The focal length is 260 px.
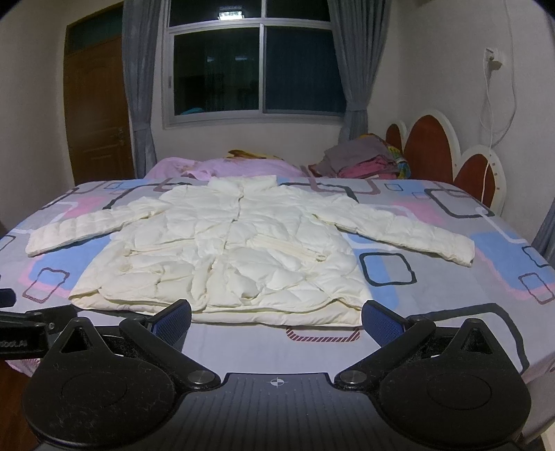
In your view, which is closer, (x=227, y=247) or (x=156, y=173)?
(x=227, y=247)

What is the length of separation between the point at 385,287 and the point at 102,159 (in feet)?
8.687

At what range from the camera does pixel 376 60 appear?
1.765 meters

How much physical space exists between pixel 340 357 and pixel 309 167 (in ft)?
6.442

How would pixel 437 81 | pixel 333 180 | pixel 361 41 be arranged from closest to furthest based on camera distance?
1. pixel 333 180
2. pixel 437 81
3. pixel 361 41

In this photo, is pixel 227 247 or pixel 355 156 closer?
pixel 227 247

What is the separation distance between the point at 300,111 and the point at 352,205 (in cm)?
174.4

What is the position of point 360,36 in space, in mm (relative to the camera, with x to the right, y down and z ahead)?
(696, -1768, 1638)

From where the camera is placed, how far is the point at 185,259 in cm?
47.1

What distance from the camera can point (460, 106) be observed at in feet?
3.686

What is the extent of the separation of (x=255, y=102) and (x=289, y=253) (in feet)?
6.529

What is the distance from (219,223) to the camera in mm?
581

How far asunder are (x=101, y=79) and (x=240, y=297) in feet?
8.599

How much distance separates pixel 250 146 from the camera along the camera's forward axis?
217.5 centimetres

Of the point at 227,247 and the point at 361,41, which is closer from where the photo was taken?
the point at 227,247

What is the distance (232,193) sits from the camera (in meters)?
0.770

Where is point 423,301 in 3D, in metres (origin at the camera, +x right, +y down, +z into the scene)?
(0.251, 0.105, 0.396)

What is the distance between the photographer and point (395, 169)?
1.609m

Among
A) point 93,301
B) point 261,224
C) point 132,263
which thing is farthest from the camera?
point 261,224

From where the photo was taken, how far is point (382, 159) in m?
1.587

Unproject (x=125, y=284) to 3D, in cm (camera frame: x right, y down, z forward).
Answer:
(-25.9, 7.2, 37.7)

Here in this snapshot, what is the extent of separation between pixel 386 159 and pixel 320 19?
1.452 m

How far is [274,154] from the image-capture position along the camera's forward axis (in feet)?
7.245
